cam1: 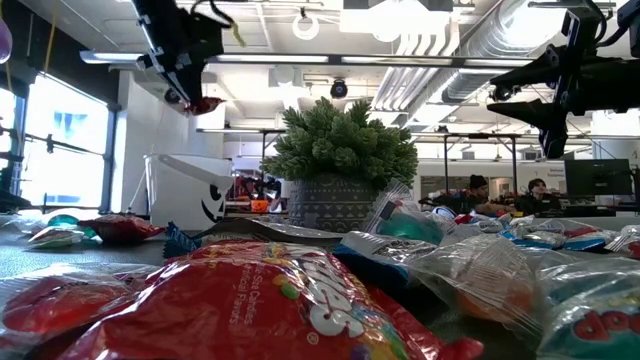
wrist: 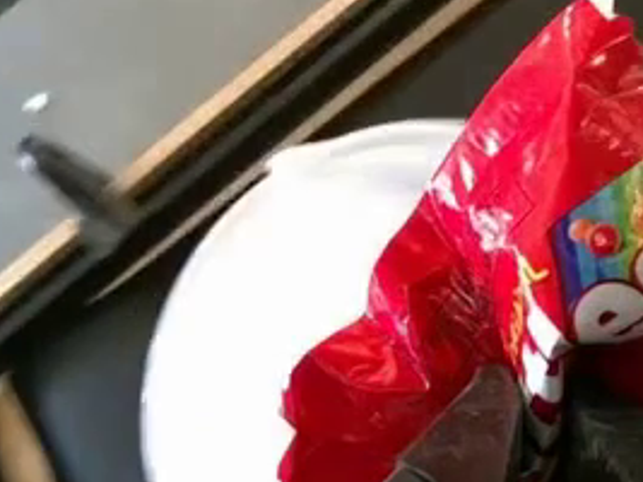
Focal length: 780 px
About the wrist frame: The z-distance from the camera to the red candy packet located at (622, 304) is 8.4 centimetres.
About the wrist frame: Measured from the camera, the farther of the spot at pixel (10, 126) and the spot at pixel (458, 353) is the spot at pixel (10, 126).
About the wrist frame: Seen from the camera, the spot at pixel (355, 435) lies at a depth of 11.9 centimetres.
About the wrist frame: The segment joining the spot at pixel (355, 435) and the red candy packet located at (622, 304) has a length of 5.0 centimetres.
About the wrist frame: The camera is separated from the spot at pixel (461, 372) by 11.2 centimetres.
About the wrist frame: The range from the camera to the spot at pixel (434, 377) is 11.3 centimetres.
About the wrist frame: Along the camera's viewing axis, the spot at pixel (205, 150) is 38.8 centimetres out.
